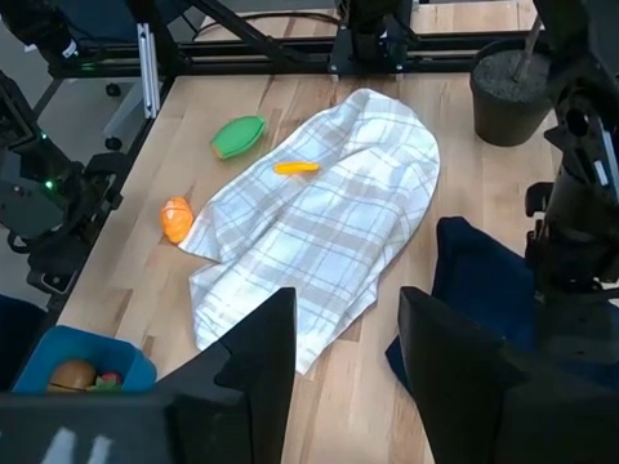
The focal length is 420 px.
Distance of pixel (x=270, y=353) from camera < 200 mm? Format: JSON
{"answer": true}

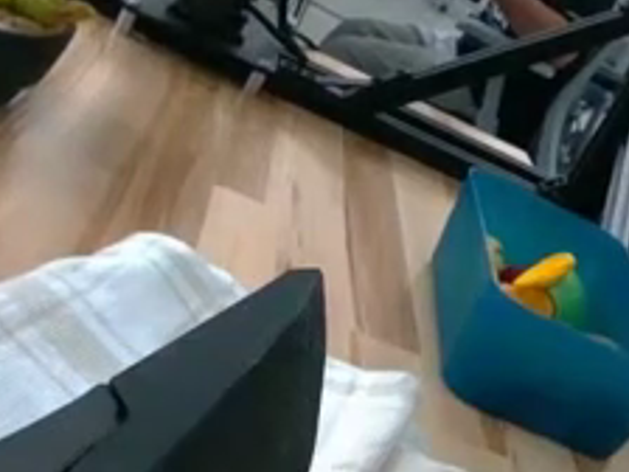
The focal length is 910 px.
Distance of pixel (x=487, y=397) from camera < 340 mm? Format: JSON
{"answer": false}

